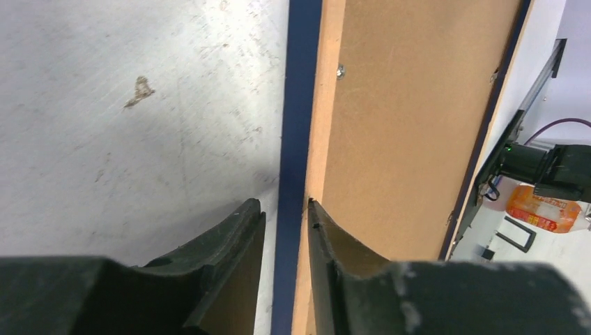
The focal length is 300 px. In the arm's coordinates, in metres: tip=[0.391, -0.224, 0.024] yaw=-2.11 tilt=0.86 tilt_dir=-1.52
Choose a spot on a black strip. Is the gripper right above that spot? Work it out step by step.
Black strip: pixel (454, 214)
Spot straight below the gripper: (265, 195)
Offset right in the picture ~ 0.331 m
Offset up in the picture ~ -0.161 m
Picture right, in the arm's axes = (cos(yaw), sin(yaw)) = (cos(-2.11), sin(-2.11)) = (-0.513, -0.858)
Picture up, in the arm's axes = (-sin(yaw), cos(yaw)) = (0.858, -0.513)
Move = offset right * picture right + offset up * picture up = 0.331 * (-0.513, -0.858) + (-0.161) * (0.858, -0.513) = (-0.308, -0.201) m
New position = tip + move = (0.391, -0.224) + (-0.308, -0.201) = (0.083, -0.425) m
Length of the move = sqrt((-0.308)**2 + (-0.201)**2) = 0.368 m
Lined up (within 0.02 m)? 0.368 >= 0.02, so no
